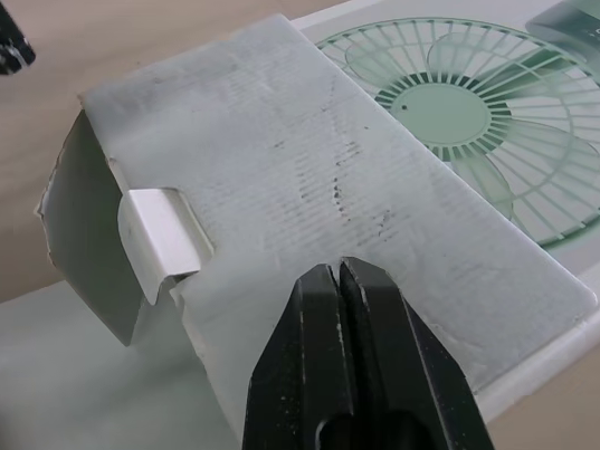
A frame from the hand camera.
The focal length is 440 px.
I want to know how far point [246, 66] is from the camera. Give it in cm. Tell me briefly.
Point [246, 66] appears at a camera distance of 16cm.
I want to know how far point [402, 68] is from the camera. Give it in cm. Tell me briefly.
Point [402, 68] appears at a camera distance of 15cm.
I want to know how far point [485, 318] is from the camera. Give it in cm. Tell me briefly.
Point [485, 318] appears at a camera distance of 10cm.
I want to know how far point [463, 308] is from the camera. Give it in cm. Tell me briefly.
Point [463, 308] appears at a camera distance of 10cm.
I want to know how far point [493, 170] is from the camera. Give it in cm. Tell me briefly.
Point [493, 170] appears at a camera distance of 12cm.
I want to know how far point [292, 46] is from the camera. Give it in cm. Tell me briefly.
Point [292, 46] appears at a camera distance of 16cm.
